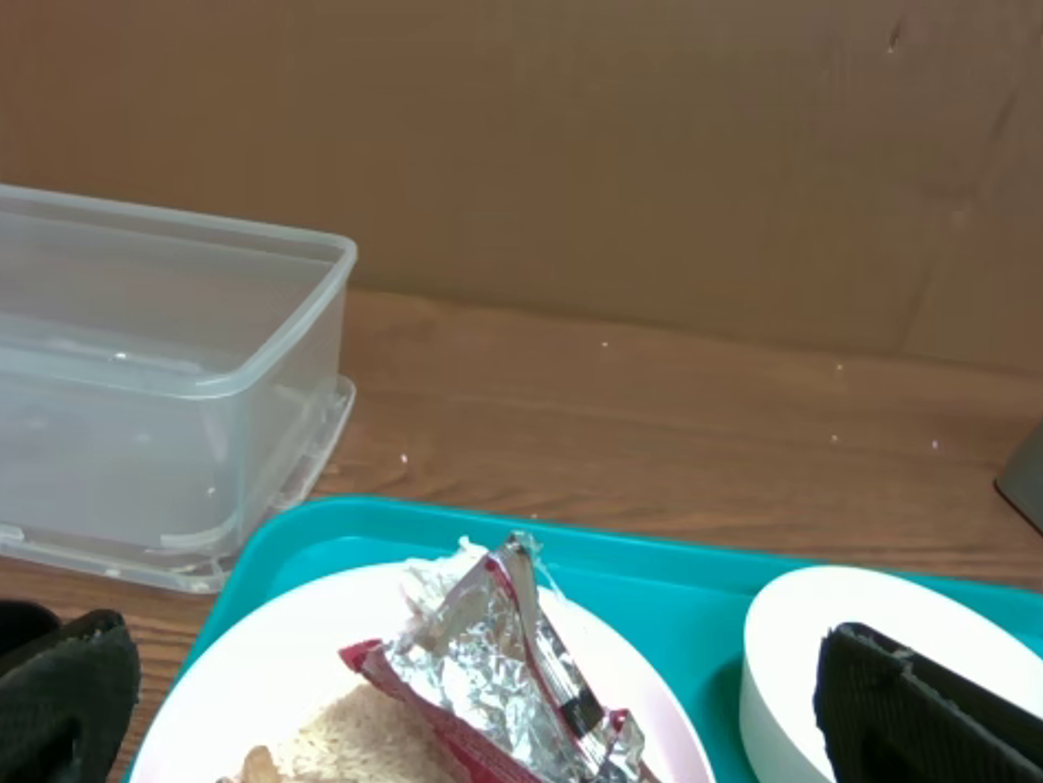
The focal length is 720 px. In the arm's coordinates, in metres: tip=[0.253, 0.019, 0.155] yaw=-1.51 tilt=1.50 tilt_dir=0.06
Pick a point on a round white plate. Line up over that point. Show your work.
Round white plate: pixel (269, 674)
Going straight down, the gripper lands: below the picture
Offset right in the picture: about -0.059 m
Offset up in the picture: about 0.114 m
Picture right, in the arm's axes = (cos(yaw), sin(yaw)) = (cos(-1.51), sin(-1.51)) = (0.061, -0.998)
Picture up, in the arm's axes = (-sin(yaw), cos(yaw)) = (0.998, 0.061)
Move = offset right * picture right + offset up * picture up = -0.059 * (0.061, -0.998) + 0.114 * (0.998, 0.061) = (0.110, 0.066) m
New position = tip + move = (0.253, 0.019) + (0.110, 0.066) = (0.363, 0.085) m
Distance to move = sqrt(0.110^2 + 0.066^2) = 0.128 m
Lined up before the move (within 0.02 m)? 0.128 >= 0.02, so no
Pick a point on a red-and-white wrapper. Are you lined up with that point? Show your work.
Red-and-white wrapper: pixel (474, 667)
Going straight down, the gripper lands: below the picture
Offset right in the picture: about 0.012 m
Offset up in the picture: about 0.085 m
Picture right, in the arm's axes = (cos(yaw), sin(yaw)) = (cos(-1.51), sin(-1.51)) = (0.061, -0.998)
Picture up, in the arm's axes = (-sin(yaw), cos(yaw)) = (0.998, 0.061)
Move = offset right * picture right + offset up * picture up = 0.012 * (0.061, -0.998) + 0.085 * (0.998, 0.061) = (0.086, -0.007) m
New position = tip + move = (0.253, 0.019) + (0.086, -0.007) = (0.339, 0.012) m
Distance to move = sqrt(0.086^2 + (-0.007)^2) = 0.086 m
Lined up (within 0.02 m)? 0.086 >= 0.02, so no
